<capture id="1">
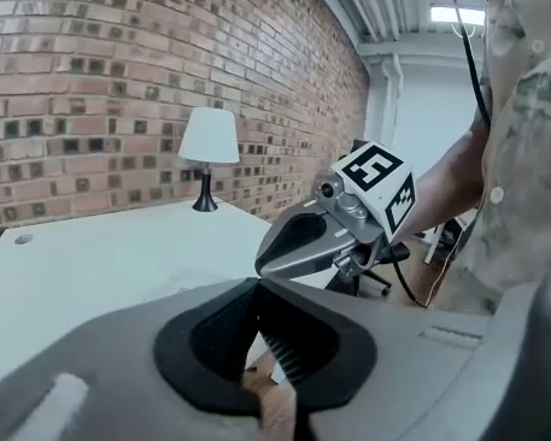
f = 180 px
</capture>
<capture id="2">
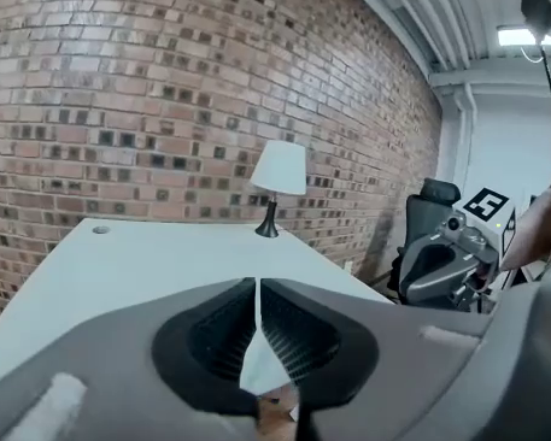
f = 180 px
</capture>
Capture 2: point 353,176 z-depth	107.1 cm.
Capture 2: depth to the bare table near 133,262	35.4 cm.
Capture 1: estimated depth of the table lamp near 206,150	48.4 cm.
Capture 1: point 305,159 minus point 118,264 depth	102.3 cm.
